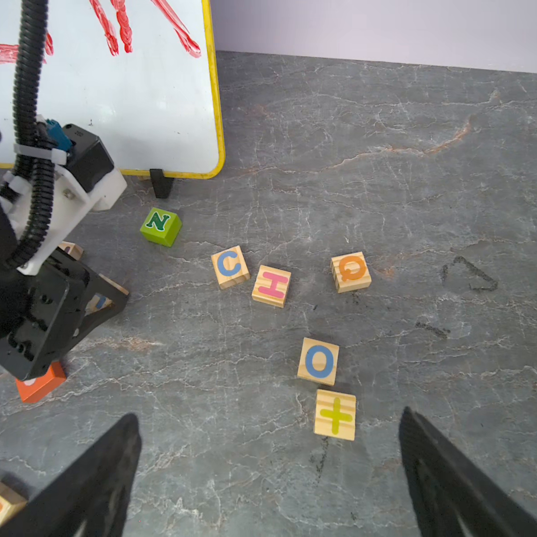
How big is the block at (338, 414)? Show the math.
Real span ≈ 3.0 cm
Opposite edges: (315, 413), (355, 416)
Span in the image = √((355 − 315)² + (416 − 413)²) = 40 px
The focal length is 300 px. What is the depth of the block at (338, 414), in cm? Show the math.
Depth = focal length × real span / span in the image = 300 × 3.0 / 40 = 22.5 cm
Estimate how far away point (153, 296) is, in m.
0.29
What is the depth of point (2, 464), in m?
0.24
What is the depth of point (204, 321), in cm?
28.0
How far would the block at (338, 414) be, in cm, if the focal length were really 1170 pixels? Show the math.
Depth = focal length × real span / span in the image = 1170 × 3.0 / 40 = 87.8 cm
